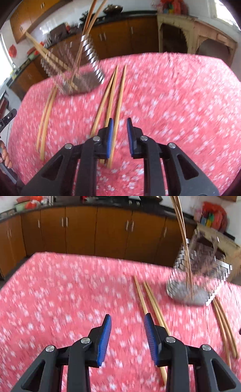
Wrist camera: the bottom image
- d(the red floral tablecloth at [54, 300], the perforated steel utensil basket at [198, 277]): 31.0 cm
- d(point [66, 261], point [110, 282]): 15.5 cm
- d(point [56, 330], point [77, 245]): 137.0 cm
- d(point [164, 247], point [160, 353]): 146.1 cm
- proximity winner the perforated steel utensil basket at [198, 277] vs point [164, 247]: The perforated steel utensil basket at [198, 277]
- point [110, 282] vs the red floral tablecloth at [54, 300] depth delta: 6.6 cm
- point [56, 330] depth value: 17.9 cm
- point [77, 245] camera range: 131.7 cm
